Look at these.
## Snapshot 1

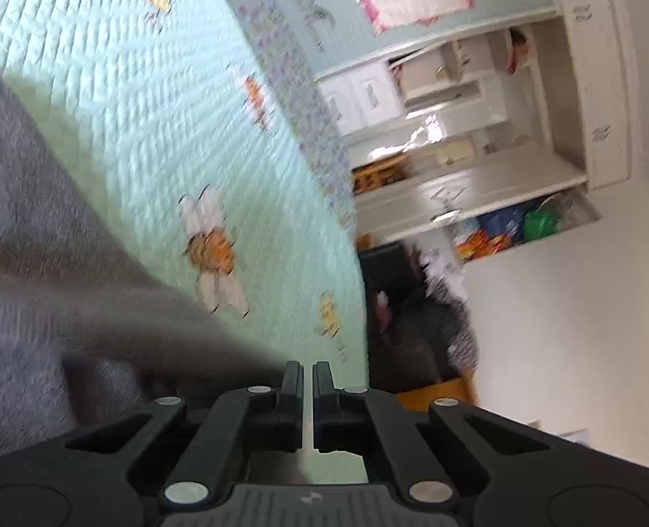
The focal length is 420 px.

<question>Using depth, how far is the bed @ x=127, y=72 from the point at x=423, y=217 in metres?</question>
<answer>2.6</answer>
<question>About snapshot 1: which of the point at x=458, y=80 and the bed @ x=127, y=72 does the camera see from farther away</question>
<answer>point at x=458, y=80</answer>
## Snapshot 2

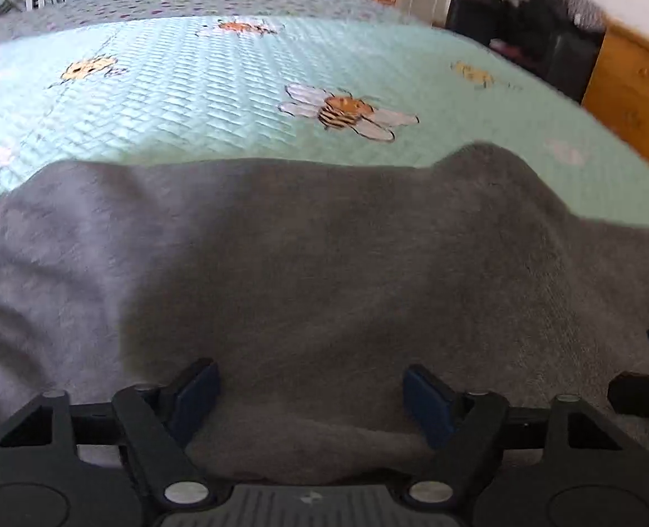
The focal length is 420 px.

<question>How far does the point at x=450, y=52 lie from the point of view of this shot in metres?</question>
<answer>0.7</answer>
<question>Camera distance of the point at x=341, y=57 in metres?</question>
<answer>0.6</answer>
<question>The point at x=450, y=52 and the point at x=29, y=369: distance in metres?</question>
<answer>0.8</answer>
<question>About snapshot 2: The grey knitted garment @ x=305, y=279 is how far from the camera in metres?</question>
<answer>0.2</answer>
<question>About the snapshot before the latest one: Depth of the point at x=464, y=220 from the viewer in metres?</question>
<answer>2.8</answer>
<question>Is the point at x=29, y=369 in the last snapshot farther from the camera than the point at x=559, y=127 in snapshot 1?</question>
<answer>No</answer>
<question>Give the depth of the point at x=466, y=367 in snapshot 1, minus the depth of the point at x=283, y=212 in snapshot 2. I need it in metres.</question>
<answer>1.4</answer>
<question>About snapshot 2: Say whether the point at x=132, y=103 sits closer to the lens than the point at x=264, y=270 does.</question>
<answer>No</answer>
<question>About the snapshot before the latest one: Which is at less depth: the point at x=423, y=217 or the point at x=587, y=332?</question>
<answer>point at x=587, y=332</answer>
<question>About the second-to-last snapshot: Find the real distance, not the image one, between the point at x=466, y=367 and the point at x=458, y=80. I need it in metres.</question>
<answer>2.1</answer>
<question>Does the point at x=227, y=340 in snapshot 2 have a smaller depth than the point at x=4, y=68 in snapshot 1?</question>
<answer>Yes</answer>
